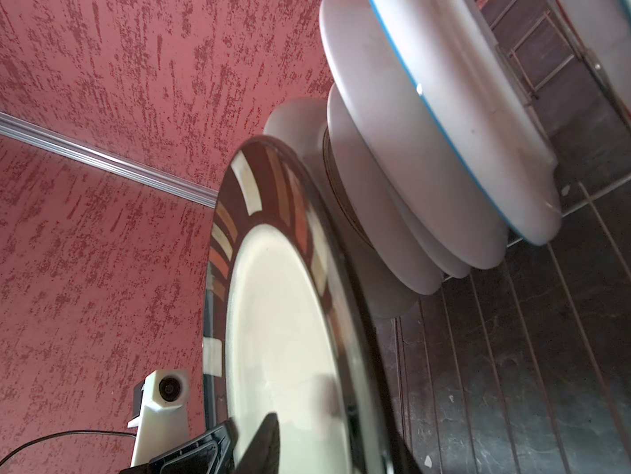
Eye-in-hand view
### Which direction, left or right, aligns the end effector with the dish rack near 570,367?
right

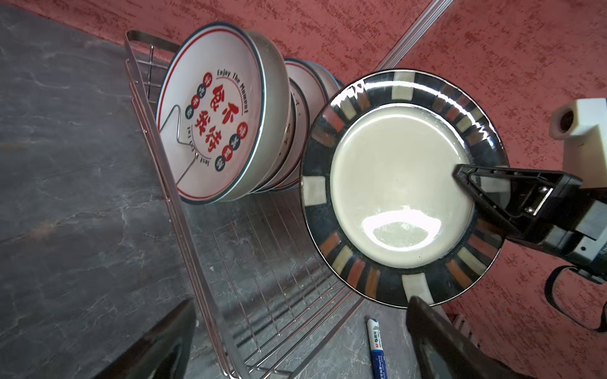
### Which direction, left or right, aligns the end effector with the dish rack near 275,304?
left

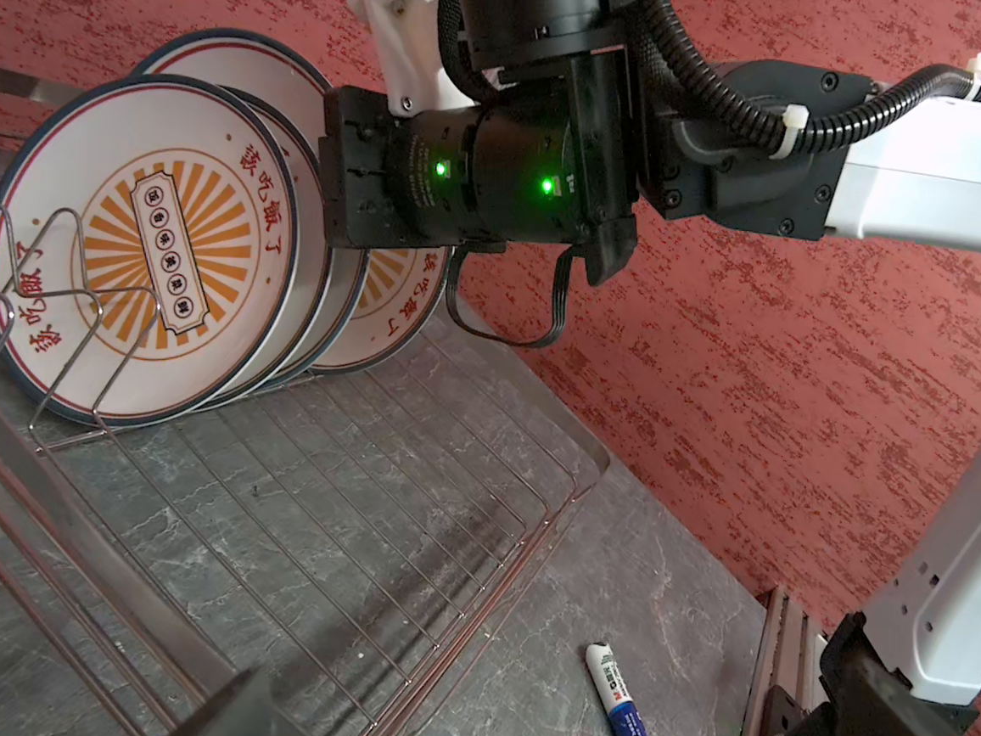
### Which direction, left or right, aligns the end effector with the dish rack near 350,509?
left

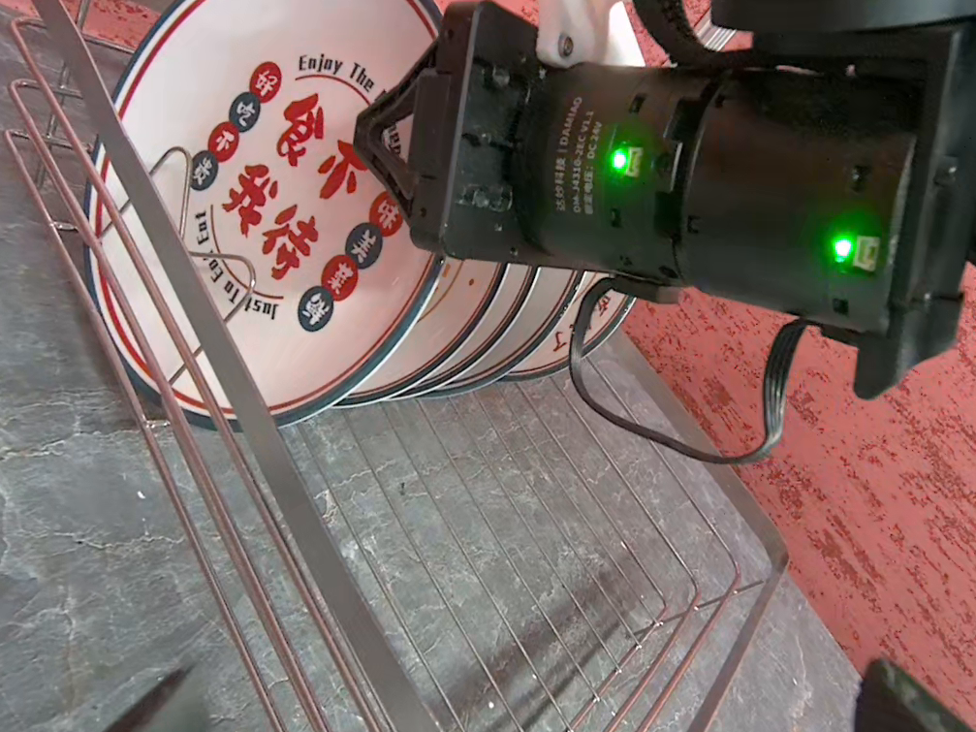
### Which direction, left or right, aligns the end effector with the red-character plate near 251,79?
left

